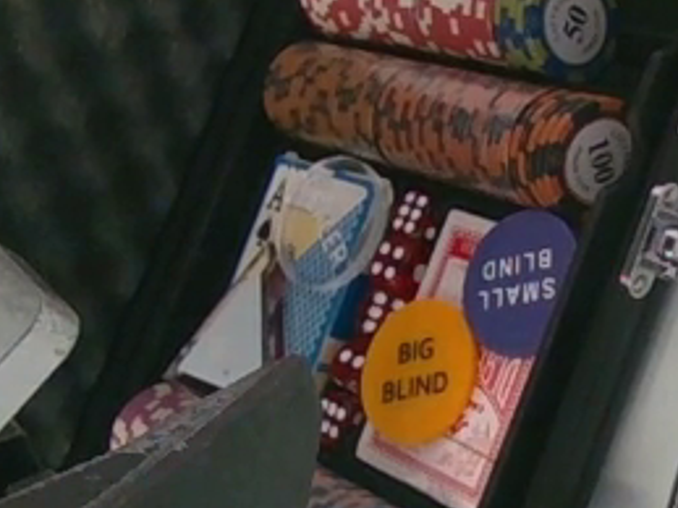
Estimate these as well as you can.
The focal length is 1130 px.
Could you tell me how far apart the surface at (284, 470) and the surface at (511, 297) really are? Answer: Best guess: 22.2 cm.
In this picture, how far from the camera is the surface at (650, 30)? Answer: Its depth is about 35.8 cm.
Depth-wise, which is further back, the surface at (284, 470) or the surface at (420, 134)? Answer: the surface at (420, 134)
What depth would a depth sensor at the camera report for the surface at (511, 297)? Answer: 35.5 cm.
Depth to the surface at (14, 378), please. Answer: The depth is 22.7 cm.
Next, the distance between the surface at (642, 352) and the surface at (14, 378). Answer: It's about 18.3 cm.
